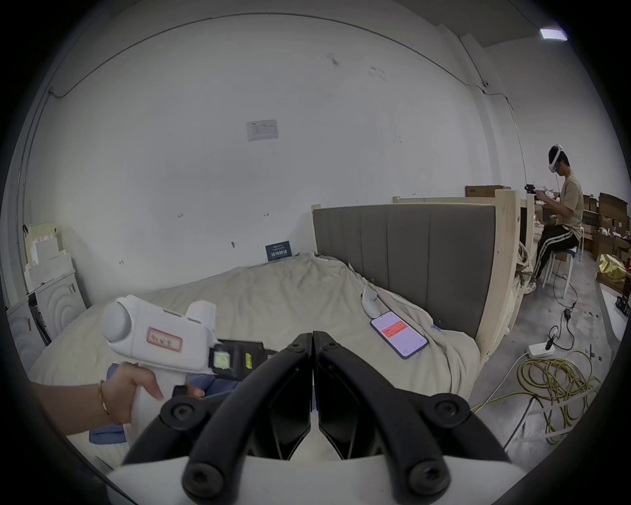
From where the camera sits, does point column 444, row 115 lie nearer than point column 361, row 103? No
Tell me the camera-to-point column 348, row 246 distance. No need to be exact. 0.8 m from the camera.
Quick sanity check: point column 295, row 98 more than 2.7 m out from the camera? No
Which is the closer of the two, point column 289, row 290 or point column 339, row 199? Point column 289, row 290 sits closer.
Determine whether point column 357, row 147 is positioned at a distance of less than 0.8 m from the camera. No
